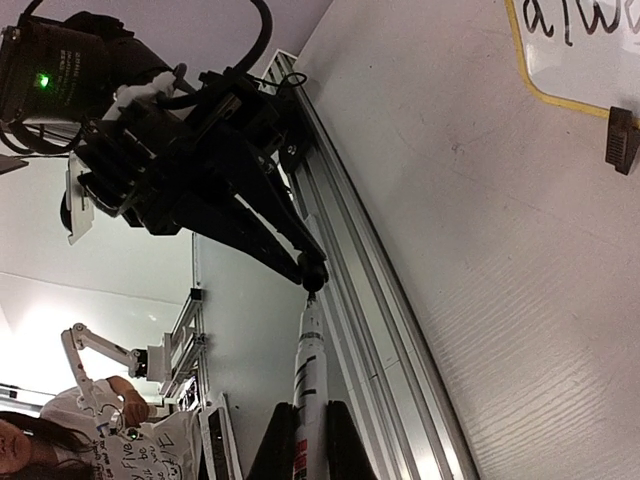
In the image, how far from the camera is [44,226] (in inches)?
43.36

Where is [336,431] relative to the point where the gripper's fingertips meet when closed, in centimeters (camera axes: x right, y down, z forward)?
(0.4, -0.4, -1.8)

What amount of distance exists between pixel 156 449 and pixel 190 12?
102.3 cm

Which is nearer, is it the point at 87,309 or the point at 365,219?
the point at 365,219

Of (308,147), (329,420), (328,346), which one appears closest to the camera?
(329,420)

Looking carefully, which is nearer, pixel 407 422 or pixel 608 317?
pixel 608 317

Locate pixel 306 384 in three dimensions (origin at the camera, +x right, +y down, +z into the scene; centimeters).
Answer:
(-0.2, 4.1, 9.4)

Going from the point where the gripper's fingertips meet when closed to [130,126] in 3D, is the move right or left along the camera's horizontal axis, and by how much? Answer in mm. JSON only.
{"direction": "left", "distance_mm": 55}

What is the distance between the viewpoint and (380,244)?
31.9 cm

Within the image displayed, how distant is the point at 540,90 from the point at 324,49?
1.356 ft

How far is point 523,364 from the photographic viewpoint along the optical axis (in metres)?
0.18

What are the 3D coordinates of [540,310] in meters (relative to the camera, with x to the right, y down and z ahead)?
(0.142, 0.043, 0.180)

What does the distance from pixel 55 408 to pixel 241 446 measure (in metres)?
0.63

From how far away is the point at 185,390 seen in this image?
2.899ft

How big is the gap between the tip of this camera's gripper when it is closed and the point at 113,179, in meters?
0.09

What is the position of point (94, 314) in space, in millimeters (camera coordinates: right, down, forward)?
(-1205, 401, 1617)

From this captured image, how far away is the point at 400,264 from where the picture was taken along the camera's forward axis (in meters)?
0.29

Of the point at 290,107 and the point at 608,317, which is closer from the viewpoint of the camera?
the point at 608,317

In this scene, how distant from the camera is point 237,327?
0.55 m

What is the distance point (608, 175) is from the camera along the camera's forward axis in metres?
0.15

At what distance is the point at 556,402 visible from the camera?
155 millimetres

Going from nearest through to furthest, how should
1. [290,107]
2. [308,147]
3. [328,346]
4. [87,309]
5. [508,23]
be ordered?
[508,23]
[328,346]
[308,147]
[290,107]
[87,309]

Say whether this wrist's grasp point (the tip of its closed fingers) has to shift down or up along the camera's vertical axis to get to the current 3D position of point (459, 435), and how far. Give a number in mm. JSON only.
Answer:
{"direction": "down", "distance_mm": 87}

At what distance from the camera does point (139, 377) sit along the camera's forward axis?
2.818ft

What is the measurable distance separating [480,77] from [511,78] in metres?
0.03

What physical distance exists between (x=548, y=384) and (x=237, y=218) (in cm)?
20.6

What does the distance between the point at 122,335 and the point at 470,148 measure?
2.12 metres
